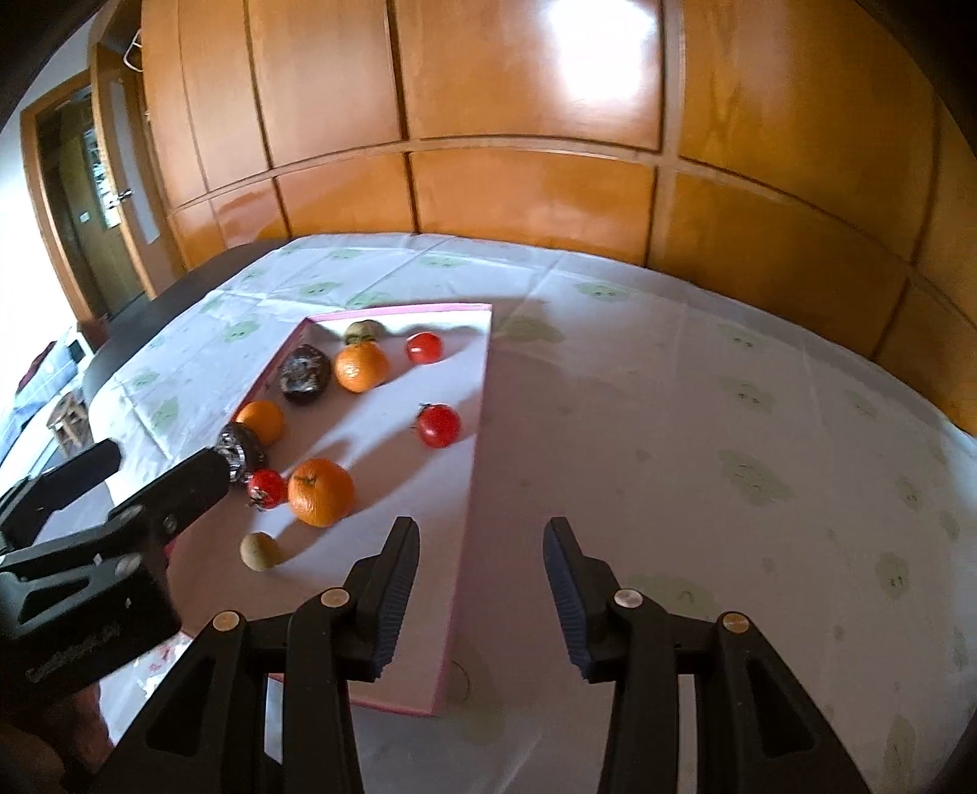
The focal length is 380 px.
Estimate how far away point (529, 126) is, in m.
0.378
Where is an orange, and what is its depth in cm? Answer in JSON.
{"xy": [320, 486], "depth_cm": 19.3}
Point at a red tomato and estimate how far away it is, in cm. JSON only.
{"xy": [439, 422], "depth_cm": 23.5}
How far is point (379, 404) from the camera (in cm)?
28.2
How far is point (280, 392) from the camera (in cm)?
29.9
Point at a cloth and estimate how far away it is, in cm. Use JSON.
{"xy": [714, 451], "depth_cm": 24.2}
